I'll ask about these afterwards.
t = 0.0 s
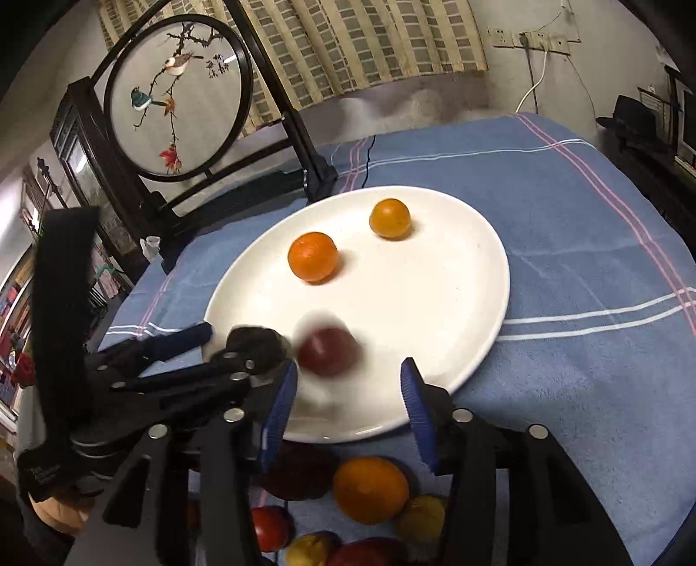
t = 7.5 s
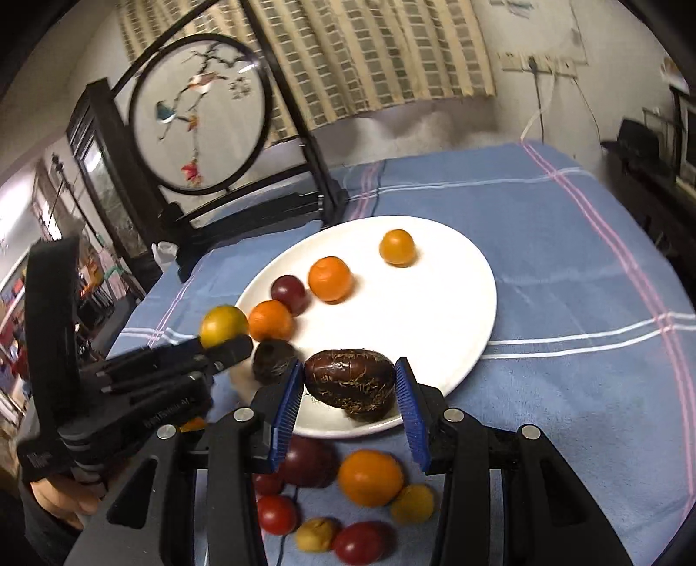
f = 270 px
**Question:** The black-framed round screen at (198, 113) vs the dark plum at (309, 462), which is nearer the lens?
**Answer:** The dark plum is closest.

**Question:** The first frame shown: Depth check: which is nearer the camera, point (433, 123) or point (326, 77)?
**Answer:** Point (326, 77) is closest.

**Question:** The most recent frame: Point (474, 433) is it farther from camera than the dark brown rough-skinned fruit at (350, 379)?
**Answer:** No

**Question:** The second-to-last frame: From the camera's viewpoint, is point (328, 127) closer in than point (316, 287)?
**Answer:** No

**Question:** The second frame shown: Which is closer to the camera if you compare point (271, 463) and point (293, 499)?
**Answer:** Pretty sure it's point (271, 463).

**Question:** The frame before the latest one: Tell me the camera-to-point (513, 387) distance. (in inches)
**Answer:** About 5.2 inches.

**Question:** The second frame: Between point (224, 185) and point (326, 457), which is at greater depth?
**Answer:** The more distant is point (224, 185).

